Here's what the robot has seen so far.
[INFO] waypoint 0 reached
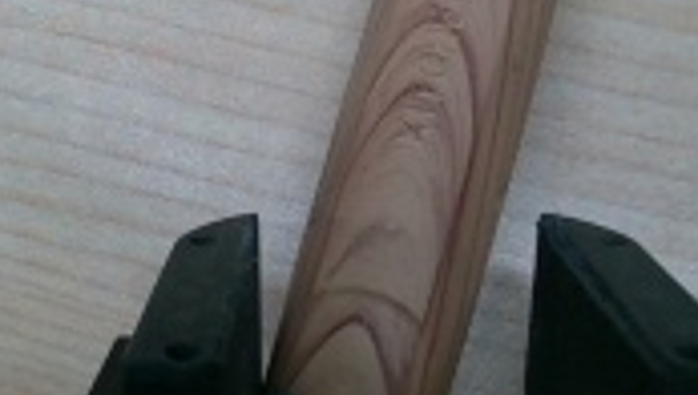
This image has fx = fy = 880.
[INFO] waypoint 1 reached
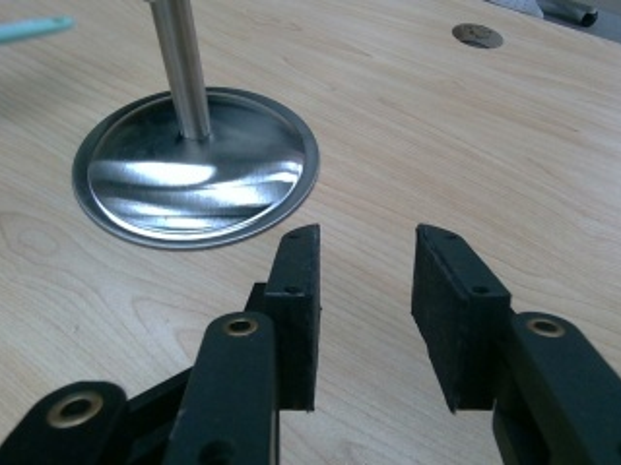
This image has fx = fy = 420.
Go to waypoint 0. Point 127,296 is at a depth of 12.0 cm.
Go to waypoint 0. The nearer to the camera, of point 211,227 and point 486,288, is point 211,227.
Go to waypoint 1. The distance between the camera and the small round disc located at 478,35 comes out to 39.1 cm.
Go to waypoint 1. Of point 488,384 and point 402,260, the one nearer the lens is point 488,384.
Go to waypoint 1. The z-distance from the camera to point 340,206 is 24.7 cm.
